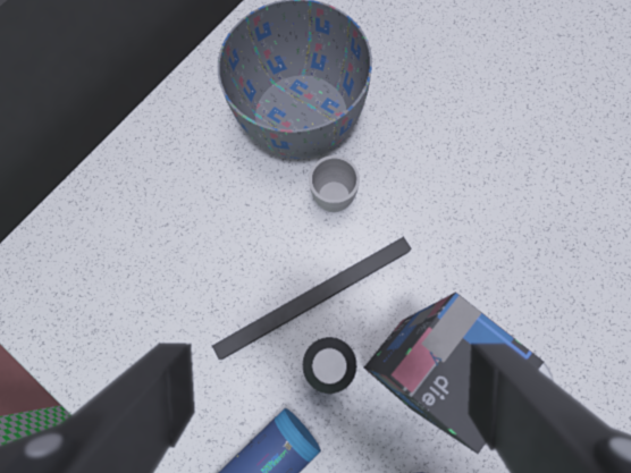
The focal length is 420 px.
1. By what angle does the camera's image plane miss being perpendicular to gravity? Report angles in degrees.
16
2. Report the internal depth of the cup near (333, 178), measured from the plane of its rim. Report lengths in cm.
6
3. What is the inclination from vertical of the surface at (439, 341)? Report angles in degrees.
90
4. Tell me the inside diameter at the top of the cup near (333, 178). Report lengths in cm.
6
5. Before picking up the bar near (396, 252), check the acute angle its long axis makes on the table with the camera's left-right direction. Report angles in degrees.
30
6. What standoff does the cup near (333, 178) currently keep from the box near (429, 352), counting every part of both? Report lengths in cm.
16
